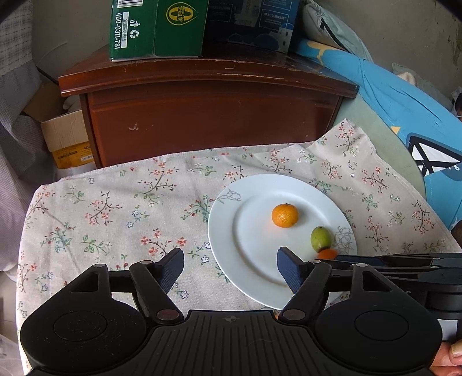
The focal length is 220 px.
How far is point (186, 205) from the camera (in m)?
0.28
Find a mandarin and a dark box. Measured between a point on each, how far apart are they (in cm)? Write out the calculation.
Mandarin: at (284, 215), depth: about 26.3 cm
Dark box: at (251, 20), depth: about 37.0 cm
Gap across the image: about 43.4 cm
Depth gap = 37.0 - 26.3 = 10.7 cm
Distance = sqrt(gap across the image^2 + depth gap^2) = sqrt(43.4^2 + 10.7^2) = 44.7 cm
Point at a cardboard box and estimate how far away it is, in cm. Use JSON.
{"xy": [66, 138], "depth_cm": 33.1}
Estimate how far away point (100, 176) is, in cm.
28.1
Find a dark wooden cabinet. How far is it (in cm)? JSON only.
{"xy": [213, 121], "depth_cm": 31.4}
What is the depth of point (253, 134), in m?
0.36
